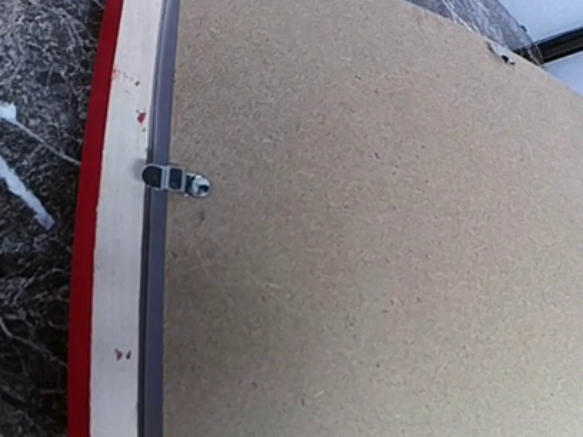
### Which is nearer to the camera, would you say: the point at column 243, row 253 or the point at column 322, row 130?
the point at column 243, row 253

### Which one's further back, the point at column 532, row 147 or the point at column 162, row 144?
the point at column 532, row 147

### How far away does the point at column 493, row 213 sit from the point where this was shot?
around 214 mm

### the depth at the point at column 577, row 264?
around 238 mm

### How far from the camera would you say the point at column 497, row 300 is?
around 201 mm

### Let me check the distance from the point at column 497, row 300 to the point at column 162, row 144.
around 152 mm

